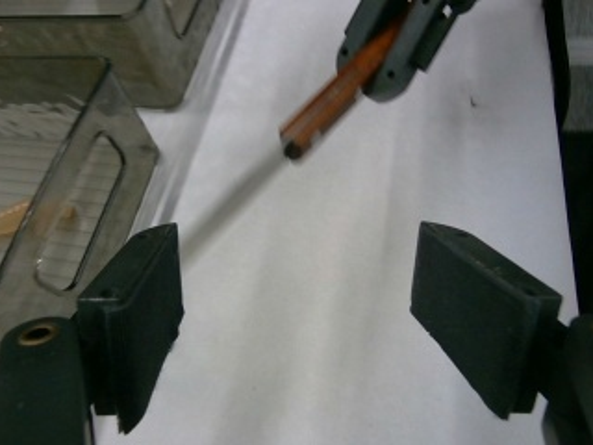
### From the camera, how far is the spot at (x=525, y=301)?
It's roughly 6.9cm from the lens.

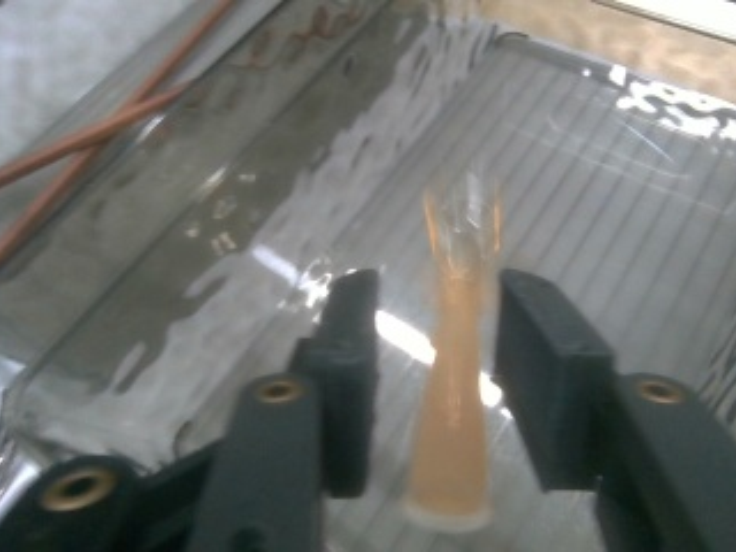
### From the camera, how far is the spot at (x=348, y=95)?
It's roughly 18.4cm from the lens.

